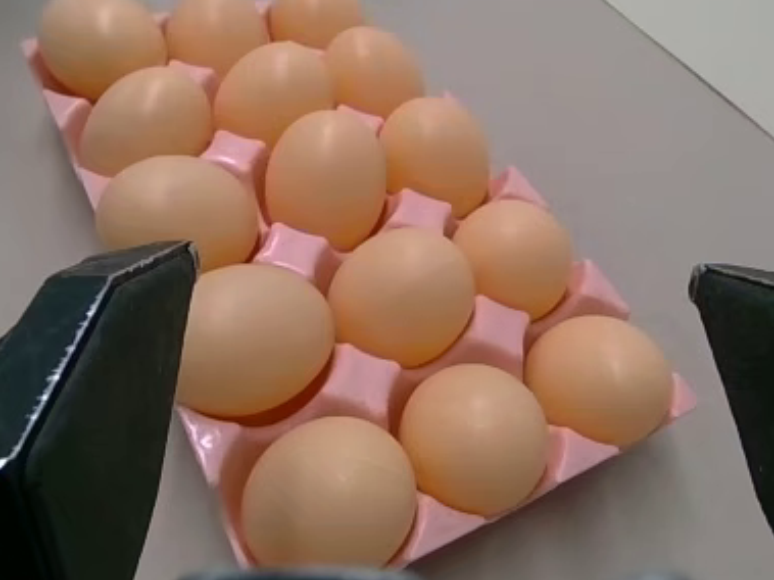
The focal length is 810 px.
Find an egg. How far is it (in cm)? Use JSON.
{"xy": [331, 489], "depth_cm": 18.7}
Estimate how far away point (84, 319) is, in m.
0.069
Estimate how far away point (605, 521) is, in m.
0.235
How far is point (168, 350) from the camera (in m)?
0.091
